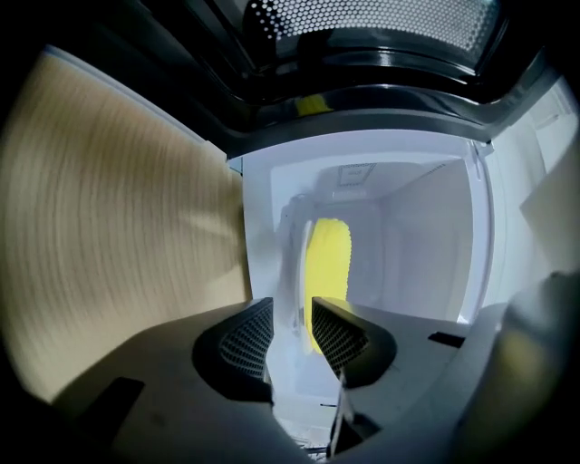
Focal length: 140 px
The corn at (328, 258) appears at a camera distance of 0.116 meters.
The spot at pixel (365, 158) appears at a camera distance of 0.087 meters.
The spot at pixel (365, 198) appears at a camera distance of 0.290 meters.
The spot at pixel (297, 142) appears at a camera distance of 0.083 meters.
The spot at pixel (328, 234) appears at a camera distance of 0.116 meters.
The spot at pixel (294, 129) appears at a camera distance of 0.072 meters.
